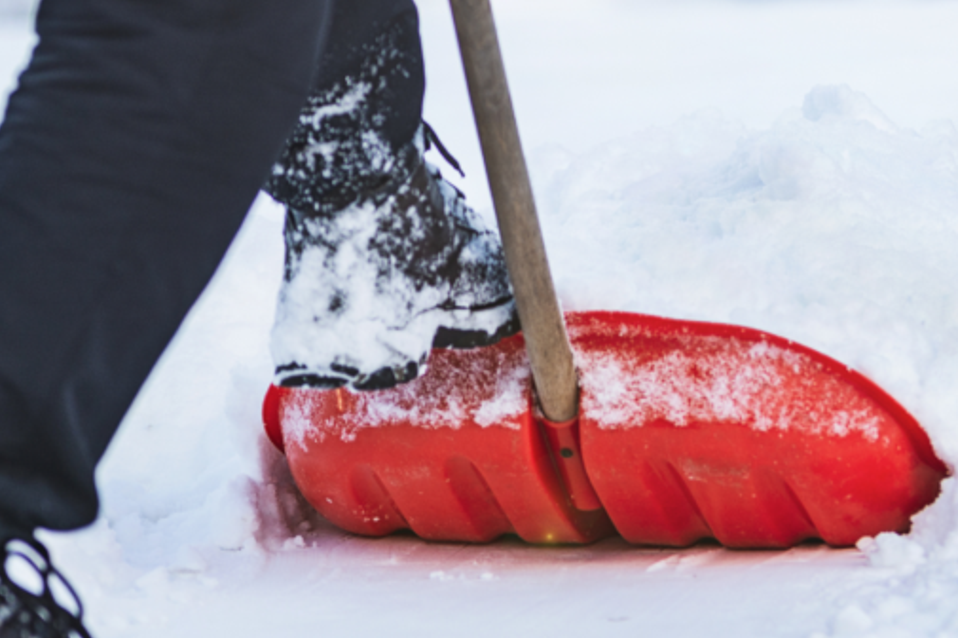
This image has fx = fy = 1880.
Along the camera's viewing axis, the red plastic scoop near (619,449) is 1.477 m out.
